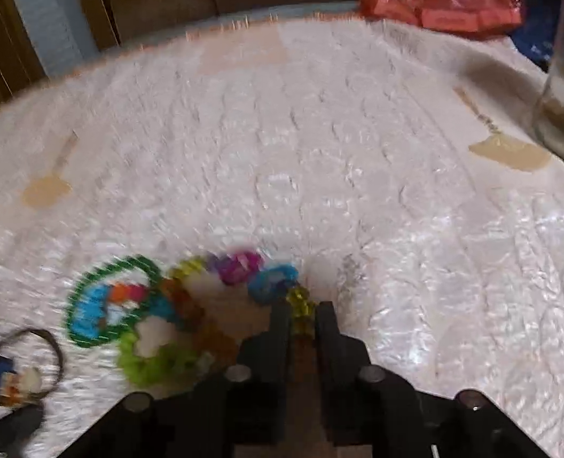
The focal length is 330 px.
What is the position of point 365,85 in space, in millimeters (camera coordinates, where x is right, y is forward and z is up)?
(70, 254, 123)

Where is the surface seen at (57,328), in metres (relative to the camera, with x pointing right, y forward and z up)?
(-0.132, 0.153, -0.058)

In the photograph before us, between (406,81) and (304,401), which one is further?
(406,81)

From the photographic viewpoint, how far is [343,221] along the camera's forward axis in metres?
0.169

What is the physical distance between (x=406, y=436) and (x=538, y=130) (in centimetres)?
25.6

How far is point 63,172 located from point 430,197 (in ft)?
0.982

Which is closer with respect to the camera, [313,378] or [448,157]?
[313,378]

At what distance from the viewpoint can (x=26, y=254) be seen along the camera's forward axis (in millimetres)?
194

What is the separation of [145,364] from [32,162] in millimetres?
296

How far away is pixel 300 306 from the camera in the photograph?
0.457 feet

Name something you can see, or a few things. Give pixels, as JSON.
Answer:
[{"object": "multicoloured chain bracelet", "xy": [259, 275]}]

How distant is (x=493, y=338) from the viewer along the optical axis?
0.381 ft

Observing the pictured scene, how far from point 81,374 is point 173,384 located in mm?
57

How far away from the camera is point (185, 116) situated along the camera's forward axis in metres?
0.265

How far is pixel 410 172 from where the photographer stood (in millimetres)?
184

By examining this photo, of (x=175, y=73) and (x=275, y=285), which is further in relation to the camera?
(x=175, y=73)

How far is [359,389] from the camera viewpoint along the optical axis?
71 mm

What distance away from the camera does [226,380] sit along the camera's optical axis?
0.237 feet
